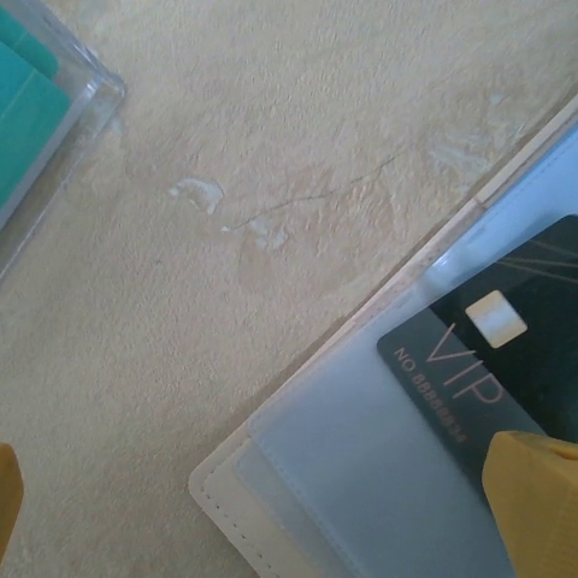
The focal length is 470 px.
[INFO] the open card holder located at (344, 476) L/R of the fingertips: right
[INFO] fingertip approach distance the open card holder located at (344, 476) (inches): 0.4
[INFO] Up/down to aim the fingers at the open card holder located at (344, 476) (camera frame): down
